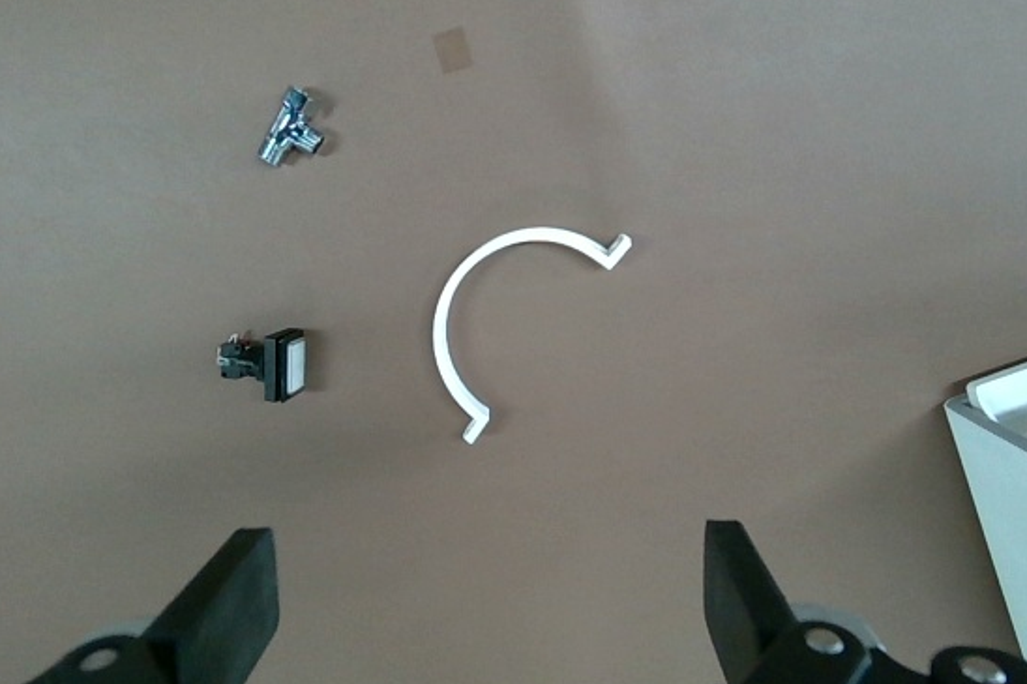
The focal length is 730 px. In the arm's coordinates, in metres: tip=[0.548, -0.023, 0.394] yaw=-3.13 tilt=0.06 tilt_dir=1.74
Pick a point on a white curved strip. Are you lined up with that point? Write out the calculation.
White curved strip: pixel (602, 255)
Where the gripper would land: (521, 268)
Error right in the image ≈ 0.060 m
Error up in the image ≈ 0.011 m
Image right, in the arm's axes = (cos(yaw), sin(yaw)) = (cos(-3.13), sin(-3.13)) = (-1.000, -0.012)
Image up, in the arm's axes = (-sin(yaw), cos(yaw)) = (0.012, -1.000)
Move = error right × image right + error up × image up = 0.060 × (-1.000, -0.012) + 0.011 × (0.012, -1.000) = (-0.060, -0.012) m
New position = tip + move = (0.548, -0.023) + (-0.060, -0.012) = (0.488, -0.035) m
Distance to move = √((-0.060)² + (-0.012)²) = 0.061 m
Lined up (within 0.02 m)? 0.061 ≥ 0.02, so no
